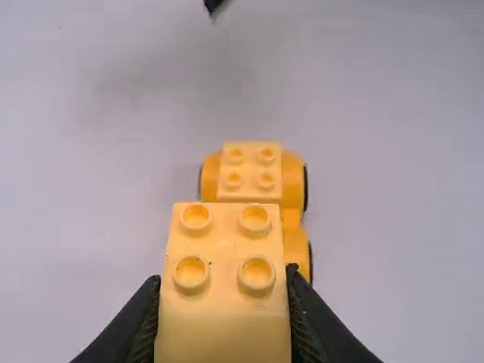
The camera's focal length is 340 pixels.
1. How far apart are the jaw tips and the car at column 293, row 184? I need it in inches. No need to be exact.
Approximately 3 in
